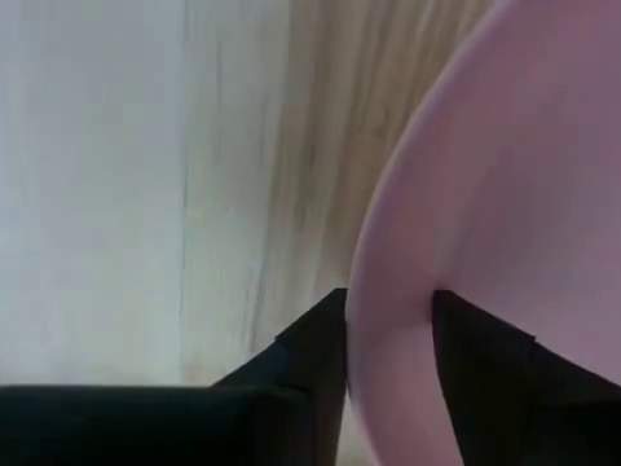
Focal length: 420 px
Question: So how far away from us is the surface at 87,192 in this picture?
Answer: roughly 0.122 meters

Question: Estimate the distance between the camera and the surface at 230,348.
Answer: roughly 0.136 meters

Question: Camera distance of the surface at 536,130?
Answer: roughly 0.089 meters

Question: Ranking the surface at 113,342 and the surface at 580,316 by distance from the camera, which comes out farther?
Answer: the surface at 113,342

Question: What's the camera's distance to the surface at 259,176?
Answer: roughly 0.110 meters

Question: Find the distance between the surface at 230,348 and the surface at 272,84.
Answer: roughly 0.082 meters

